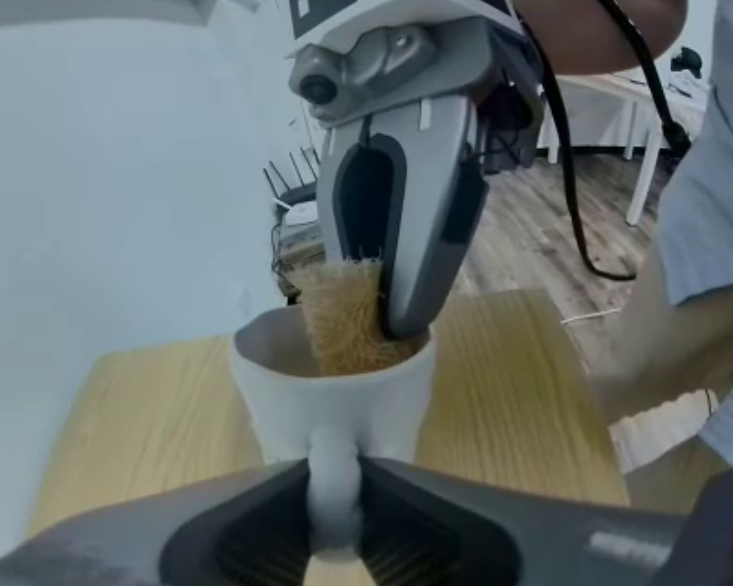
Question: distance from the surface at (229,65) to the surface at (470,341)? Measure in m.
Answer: 1.525 metres

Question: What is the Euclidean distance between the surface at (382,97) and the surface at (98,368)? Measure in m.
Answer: 0.509 metres

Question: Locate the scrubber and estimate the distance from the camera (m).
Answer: (343,317), 0.116 metres

